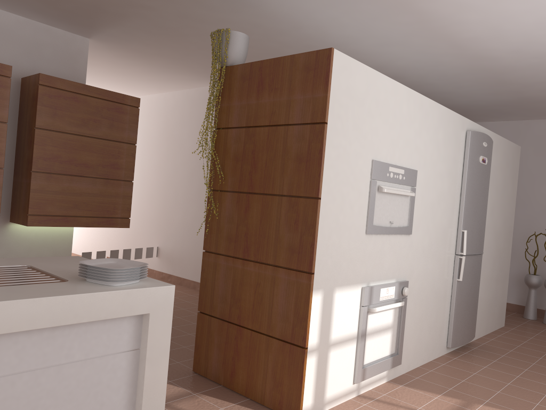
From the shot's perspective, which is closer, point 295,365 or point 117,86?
point 295,365

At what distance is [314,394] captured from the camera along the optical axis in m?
2.60

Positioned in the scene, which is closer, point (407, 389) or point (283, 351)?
point (283, 351)

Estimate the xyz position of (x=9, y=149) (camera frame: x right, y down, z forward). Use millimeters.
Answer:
(-2174, -459, 3899)

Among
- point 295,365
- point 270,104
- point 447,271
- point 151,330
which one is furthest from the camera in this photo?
point 447,271

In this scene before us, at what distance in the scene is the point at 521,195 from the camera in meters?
6.16

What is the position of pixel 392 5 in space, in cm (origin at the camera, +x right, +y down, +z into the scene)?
(78, -130, 308)

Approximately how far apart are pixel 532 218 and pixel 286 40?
4.16m

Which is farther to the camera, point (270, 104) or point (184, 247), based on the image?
point (184, 247)

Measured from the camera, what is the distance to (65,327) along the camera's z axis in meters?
1.60

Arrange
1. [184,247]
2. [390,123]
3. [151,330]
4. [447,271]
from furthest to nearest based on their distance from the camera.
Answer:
[184,247], [447,271], [390,123], [151,330]

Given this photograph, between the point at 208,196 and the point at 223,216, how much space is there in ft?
0.53

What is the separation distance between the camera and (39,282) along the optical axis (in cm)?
175

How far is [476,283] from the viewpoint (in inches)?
169

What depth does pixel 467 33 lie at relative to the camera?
344 centimetres

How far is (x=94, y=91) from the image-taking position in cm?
402

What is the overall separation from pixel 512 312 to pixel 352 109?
4.75 meters

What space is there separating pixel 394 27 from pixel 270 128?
141 centimetres

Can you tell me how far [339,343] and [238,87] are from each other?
167 cm

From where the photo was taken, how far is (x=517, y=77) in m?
4.38

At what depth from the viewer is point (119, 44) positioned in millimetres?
4432

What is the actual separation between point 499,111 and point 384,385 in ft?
13.4

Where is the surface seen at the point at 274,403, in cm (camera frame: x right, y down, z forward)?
(1, 110, 263)
